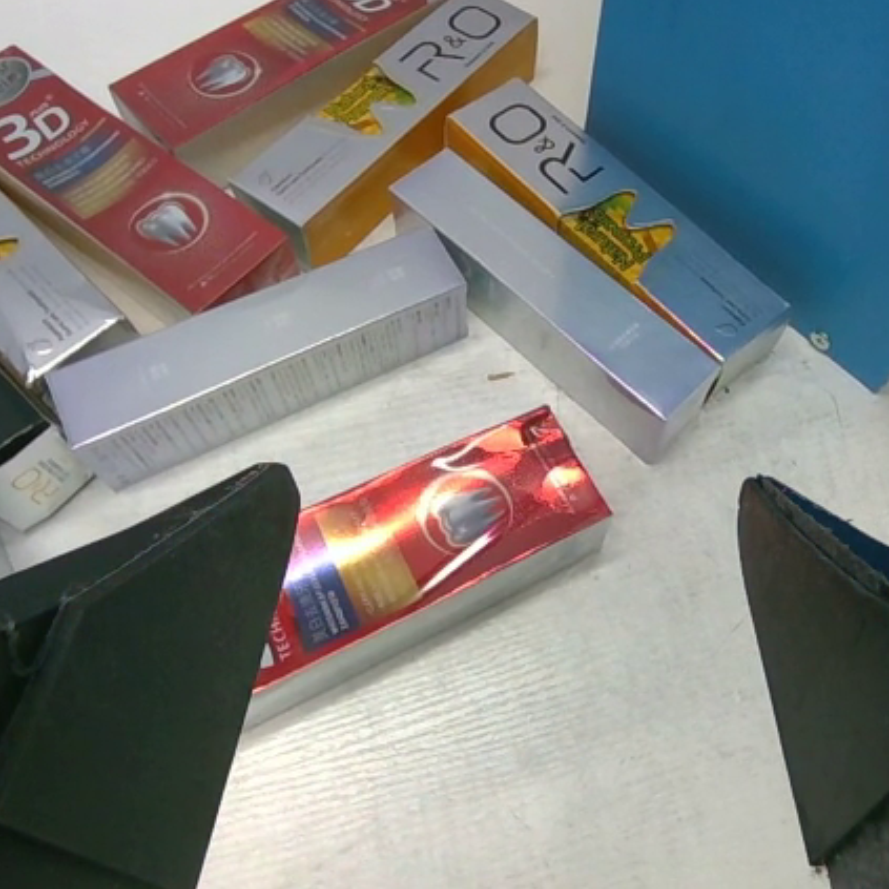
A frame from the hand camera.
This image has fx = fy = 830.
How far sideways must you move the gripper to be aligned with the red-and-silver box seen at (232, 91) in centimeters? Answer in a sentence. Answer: The arm's lateral step to align the jaws with the red-and-silver box seen at (232, 91) is 15.3 cm to the left.
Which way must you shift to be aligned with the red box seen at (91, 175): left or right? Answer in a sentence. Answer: To center on the red box seen at (91, 175), the arm must translate left.
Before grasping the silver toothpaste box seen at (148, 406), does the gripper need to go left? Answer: yes
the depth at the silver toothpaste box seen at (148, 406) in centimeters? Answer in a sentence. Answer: The picture puts the silver toothpaste box seen at (148, 406) at a depth of 31.8 cm.
